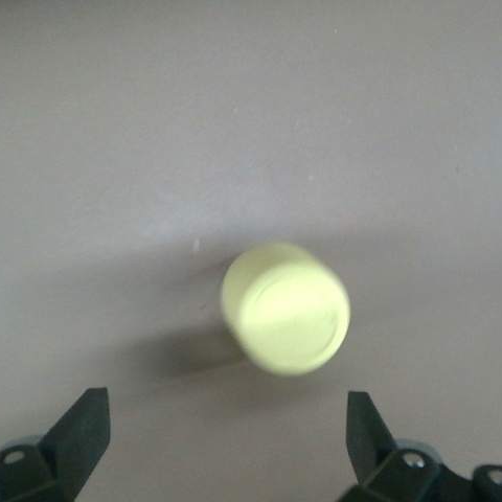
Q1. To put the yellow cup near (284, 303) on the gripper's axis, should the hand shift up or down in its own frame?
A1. up

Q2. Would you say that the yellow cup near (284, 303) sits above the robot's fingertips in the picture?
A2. yes

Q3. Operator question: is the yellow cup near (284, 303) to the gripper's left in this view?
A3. no

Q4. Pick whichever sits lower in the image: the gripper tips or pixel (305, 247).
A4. the gripper tips

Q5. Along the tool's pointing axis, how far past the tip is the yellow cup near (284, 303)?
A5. 42 millimetres

